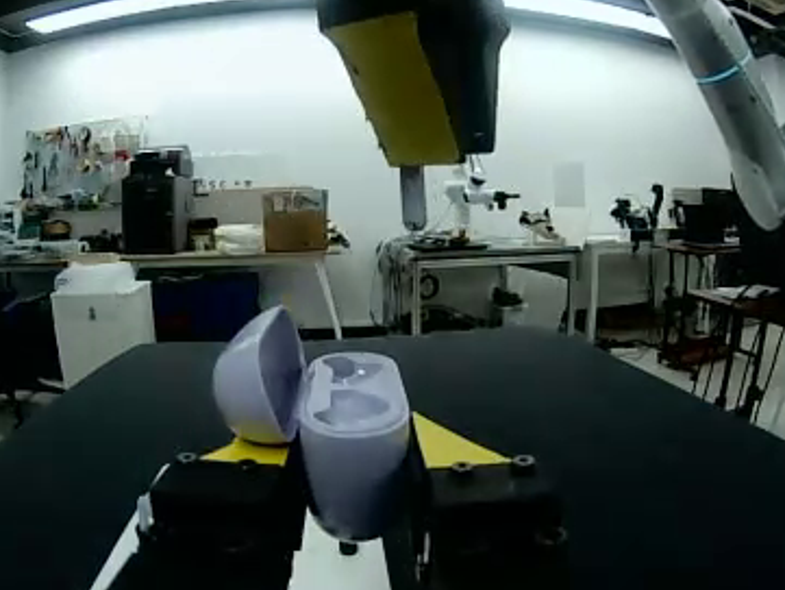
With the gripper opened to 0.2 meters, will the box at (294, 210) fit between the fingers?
No
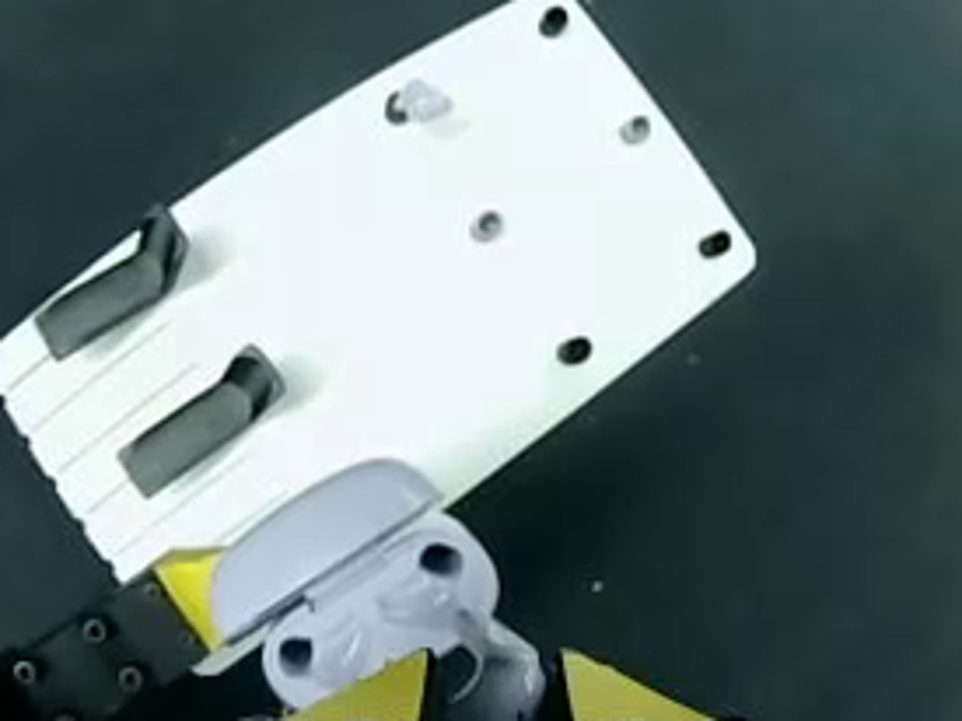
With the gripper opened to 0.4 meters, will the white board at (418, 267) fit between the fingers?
Yes
